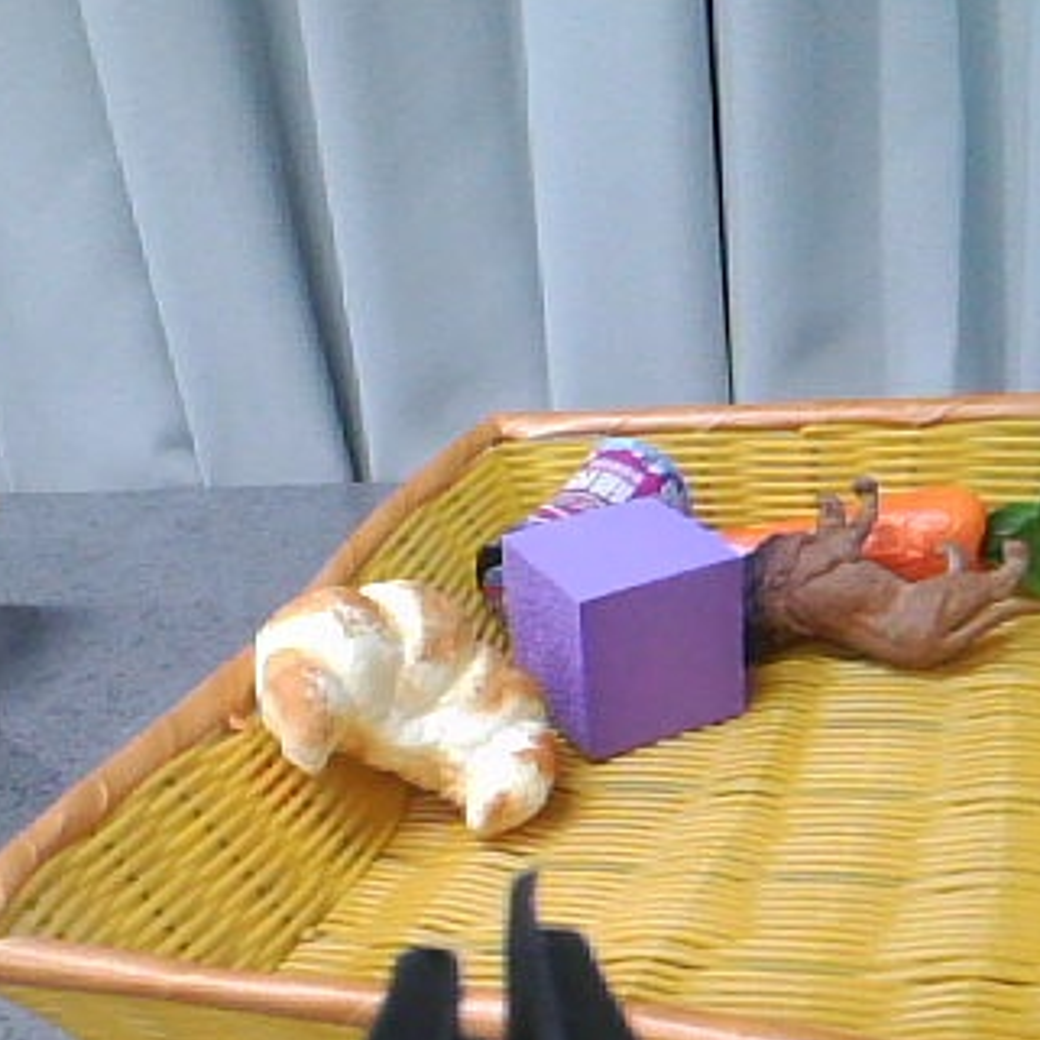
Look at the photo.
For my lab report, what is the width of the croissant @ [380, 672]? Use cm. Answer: Approx. 5.5 centimeters
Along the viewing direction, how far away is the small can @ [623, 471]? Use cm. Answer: Approx. 58.5 centimeters
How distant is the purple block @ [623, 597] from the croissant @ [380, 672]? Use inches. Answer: Approx. 3.2 inches
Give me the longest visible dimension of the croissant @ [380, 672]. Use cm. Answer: Approx. 9.5 centimeters
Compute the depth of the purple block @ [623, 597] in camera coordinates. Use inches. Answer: Approx. 19.3 inches
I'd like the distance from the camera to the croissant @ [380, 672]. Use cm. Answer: Approx. 46.7 centimeters
